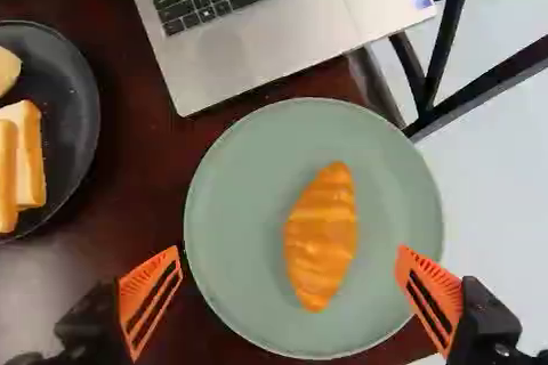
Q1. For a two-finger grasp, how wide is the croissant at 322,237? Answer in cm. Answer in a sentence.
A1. For the croissant at 322,237, the width is 7 cm.

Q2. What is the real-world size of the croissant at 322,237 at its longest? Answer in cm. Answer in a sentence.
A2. The overall length of the croissant at 322,237 works out to 13 cm.

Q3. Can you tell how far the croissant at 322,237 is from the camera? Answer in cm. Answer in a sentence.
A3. The depth of the croissant at 322,237 is 23 cm.

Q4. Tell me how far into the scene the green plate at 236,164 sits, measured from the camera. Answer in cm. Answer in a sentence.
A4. The green plate at 236,164 appears at a camera distance of 28 cm.

